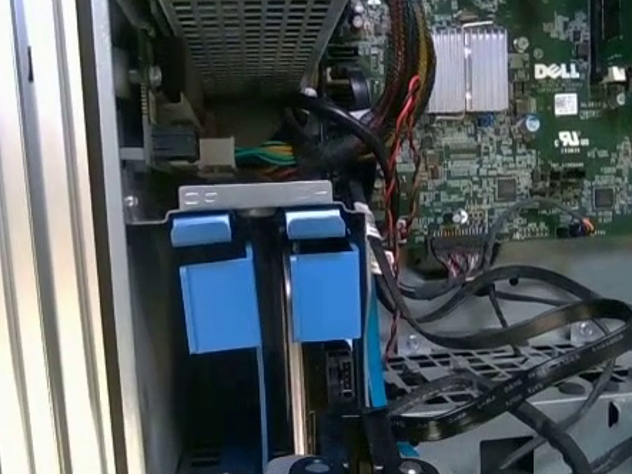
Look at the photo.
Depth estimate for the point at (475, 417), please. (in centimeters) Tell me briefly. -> Depth: 19.6 cm.
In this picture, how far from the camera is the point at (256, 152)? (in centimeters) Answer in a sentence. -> It's roughly 22.8 cm from the lens.
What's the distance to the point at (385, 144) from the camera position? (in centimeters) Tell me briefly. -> Somewhere near 24.6 cm.
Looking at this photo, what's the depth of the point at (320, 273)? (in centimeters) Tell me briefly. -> About 16.6 cm.
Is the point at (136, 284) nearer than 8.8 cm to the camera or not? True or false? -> false
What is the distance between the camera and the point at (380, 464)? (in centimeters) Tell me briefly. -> Around 11.3 cm.
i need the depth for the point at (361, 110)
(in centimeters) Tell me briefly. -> 26.7 cm.
